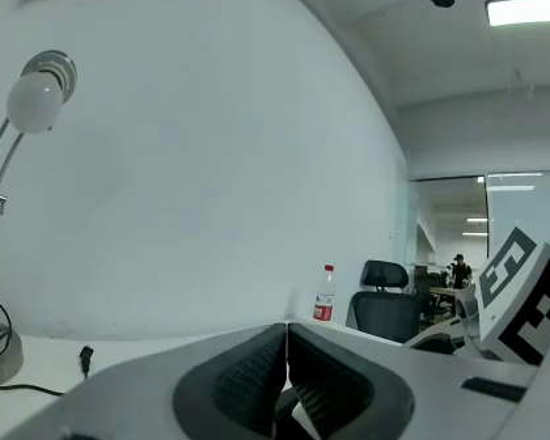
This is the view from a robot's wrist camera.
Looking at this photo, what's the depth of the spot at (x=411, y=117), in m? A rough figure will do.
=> 2.4
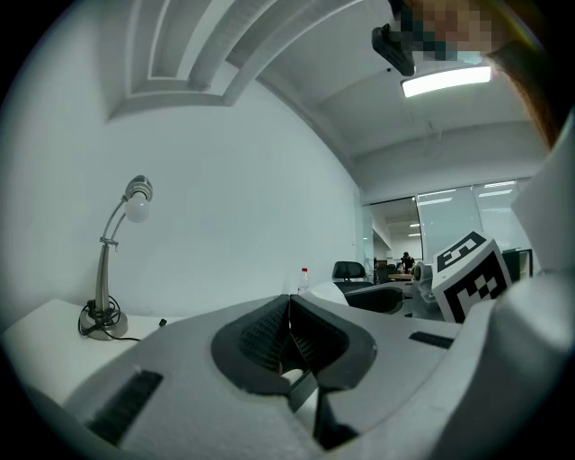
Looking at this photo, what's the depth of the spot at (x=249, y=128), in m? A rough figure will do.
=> 0.7
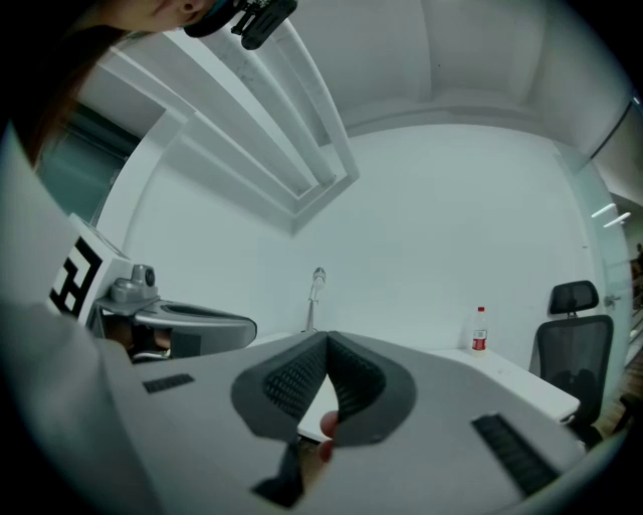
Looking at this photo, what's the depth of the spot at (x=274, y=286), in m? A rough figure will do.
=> 0.9
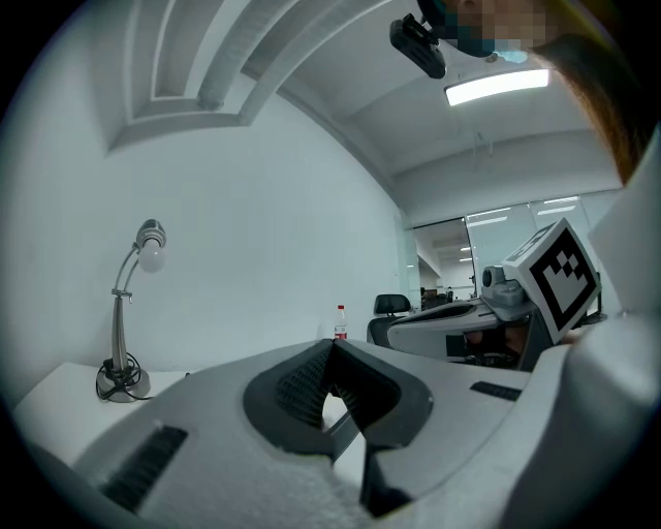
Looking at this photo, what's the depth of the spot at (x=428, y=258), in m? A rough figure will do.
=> 3.9
